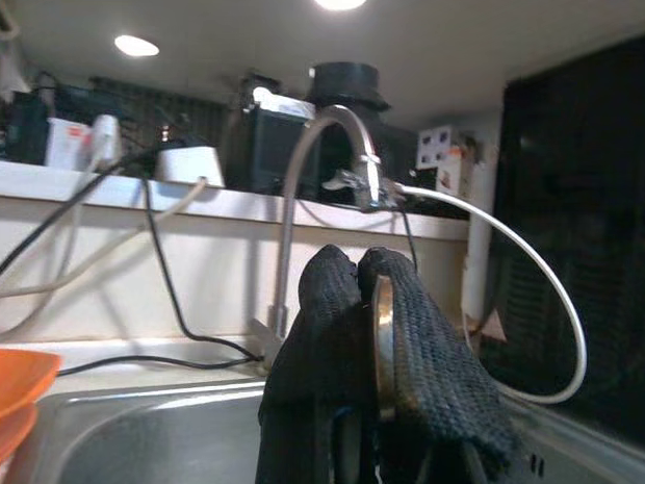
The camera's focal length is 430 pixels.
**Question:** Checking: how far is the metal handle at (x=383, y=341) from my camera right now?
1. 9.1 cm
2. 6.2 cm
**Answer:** 2.

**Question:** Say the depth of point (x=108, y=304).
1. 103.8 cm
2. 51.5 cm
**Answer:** 2.

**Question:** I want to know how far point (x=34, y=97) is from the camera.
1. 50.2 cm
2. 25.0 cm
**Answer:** 1.

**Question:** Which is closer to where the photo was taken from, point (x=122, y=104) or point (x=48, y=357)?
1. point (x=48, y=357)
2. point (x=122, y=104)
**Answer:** 1.

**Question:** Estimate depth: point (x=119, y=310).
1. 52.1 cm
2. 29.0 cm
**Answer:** 1.

